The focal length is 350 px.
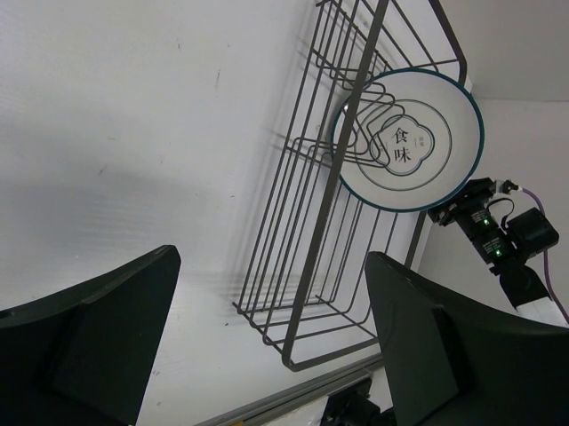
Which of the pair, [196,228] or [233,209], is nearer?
[196,228]

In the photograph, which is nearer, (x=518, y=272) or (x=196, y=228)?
(x=196, y=228)

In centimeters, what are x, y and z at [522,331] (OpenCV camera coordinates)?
(4.2, 2.1, 6.2)

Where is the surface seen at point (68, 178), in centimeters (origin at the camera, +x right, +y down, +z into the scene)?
(-15.6, -2.7, 25.0)

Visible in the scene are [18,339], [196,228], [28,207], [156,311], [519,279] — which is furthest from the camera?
[519,279]

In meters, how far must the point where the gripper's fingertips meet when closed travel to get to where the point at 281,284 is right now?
0.329

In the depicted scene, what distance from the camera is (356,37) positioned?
46.4cm

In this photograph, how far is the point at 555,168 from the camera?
2.670 ft

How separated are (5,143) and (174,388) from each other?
28.6cm

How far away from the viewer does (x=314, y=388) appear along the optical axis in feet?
2.039

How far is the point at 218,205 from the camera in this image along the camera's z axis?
35.9 centimetres

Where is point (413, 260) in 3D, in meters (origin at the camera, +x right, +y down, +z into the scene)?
(0.324, 0.111, 0.873)

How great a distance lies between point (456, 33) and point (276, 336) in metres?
0.661

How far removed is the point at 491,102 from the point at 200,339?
94.0cm

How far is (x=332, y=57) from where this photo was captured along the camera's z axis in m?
0.437

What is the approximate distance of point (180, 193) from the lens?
0.322 m

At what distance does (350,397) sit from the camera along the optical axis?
71.7 centimetres

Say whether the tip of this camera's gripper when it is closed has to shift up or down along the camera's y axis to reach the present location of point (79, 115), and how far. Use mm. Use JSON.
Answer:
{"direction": "up", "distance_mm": 88}

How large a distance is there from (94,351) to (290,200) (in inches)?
14.23

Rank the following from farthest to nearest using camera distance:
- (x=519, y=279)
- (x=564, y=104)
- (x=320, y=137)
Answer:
(x=564, y=104) → (x=519, y=279) → (x=320, y=137)

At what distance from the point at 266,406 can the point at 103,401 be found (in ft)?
1.589

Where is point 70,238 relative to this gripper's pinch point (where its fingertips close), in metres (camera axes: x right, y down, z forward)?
(-0.155, 0.000, 0.111)

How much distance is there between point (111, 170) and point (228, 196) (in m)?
0.123

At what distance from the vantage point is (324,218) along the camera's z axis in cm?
30.7

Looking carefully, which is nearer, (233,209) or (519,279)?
(233,209)

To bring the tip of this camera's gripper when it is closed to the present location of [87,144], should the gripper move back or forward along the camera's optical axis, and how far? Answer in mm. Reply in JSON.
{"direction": "forward", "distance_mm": 105}

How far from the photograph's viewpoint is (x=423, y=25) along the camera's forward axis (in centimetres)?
59.6
